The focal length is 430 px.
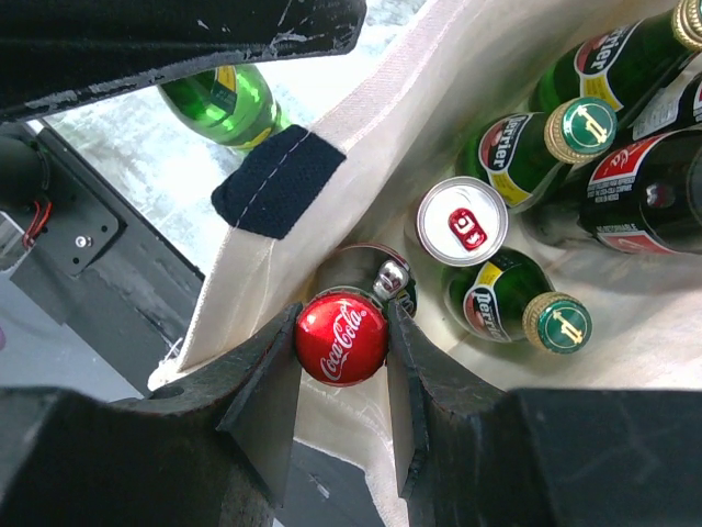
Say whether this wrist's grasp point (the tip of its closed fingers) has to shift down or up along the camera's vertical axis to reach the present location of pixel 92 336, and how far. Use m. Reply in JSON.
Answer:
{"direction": "down", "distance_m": 0.052}

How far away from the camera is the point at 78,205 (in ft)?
1.271

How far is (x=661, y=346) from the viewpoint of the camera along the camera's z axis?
193mm

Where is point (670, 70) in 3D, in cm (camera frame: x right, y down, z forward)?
(16.5, -10.1, 22.6)

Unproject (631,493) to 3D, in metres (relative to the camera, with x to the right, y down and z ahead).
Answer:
(0.019, 0.016, 0.030)

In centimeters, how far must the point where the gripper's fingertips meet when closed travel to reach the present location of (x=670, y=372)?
13.7

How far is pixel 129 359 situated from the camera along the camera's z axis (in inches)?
15.62

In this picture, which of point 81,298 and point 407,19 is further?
point 81,298

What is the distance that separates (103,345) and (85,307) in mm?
39

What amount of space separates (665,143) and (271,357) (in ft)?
0.680

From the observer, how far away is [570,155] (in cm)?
19.5

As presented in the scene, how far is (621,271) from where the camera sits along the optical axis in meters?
0.294

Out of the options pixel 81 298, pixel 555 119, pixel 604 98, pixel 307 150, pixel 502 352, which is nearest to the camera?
pixel 307 150

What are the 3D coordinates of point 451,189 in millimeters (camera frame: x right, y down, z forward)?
(53, -41, 246)

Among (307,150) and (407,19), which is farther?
(407,19)

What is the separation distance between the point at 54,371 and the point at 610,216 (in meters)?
0.475

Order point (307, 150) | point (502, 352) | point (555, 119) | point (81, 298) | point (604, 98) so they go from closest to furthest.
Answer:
point (307, 150)
point (555, 119)
point (604, 98)
point (502, 352)
point (81, 298)

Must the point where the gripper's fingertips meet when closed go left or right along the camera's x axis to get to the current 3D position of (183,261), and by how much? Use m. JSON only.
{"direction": "left", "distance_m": 0.155}

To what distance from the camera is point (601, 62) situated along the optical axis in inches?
9.73

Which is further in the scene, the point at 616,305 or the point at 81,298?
the point at 81,298

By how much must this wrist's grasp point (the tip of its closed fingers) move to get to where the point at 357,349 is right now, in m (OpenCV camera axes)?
(0.005, 0.002, -0.049)

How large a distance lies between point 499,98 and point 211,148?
0.815ft

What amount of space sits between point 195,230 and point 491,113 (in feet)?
0.895

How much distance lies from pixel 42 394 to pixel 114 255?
1.353ft

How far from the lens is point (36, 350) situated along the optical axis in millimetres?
403

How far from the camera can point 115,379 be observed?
15.74 inches

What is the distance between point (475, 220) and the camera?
0.246 meters
